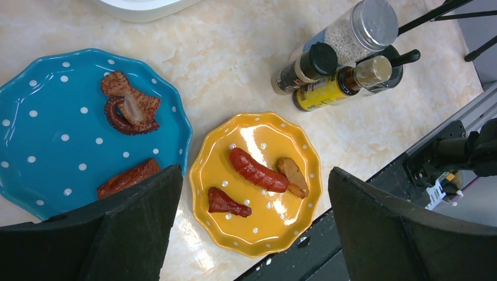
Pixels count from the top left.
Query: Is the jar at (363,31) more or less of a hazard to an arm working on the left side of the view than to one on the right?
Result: less
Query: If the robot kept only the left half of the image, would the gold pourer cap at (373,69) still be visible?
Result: no
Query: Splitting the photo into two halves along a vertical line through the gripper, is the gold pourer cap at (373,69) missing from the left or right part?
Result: left
